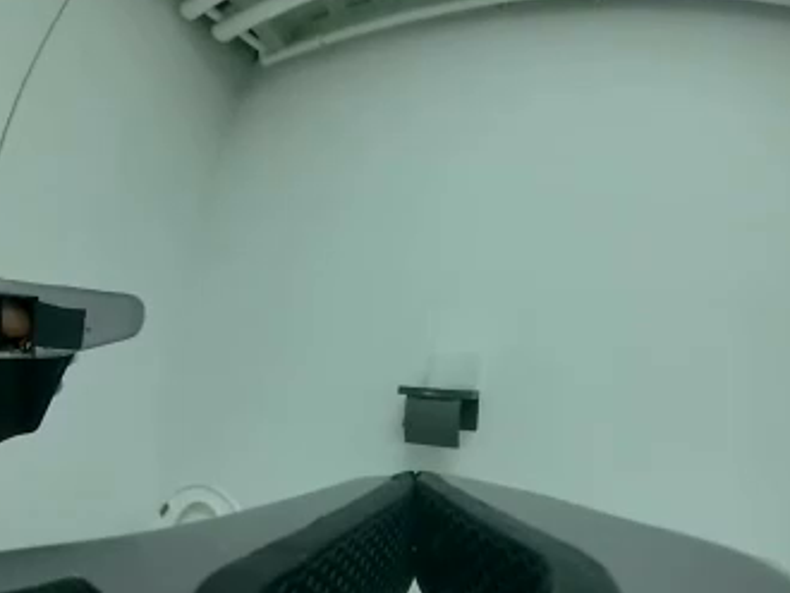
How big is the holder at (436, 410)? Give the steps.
Real size ≈ 17.1 cm
Opposite edges: (404, 415), (478, 419)
Size in the image = √((478 - 404)² + (419 - 415)²) = 74 px
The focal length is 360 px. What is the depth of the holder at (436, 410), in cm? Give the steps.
Depth = focal length × real size / size in the image = 360 × 17.1 / 74 = 83.2 cm
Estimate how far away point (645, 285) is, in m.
0.795
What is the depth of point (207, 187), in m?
1.389
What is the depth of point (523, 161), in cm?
97.0
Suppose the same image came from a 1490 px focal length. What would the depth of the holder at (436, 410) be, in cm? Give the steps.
Depth = focal length × real size / size in the image = 1490 × 17.1 / 74 = 344.3 cm
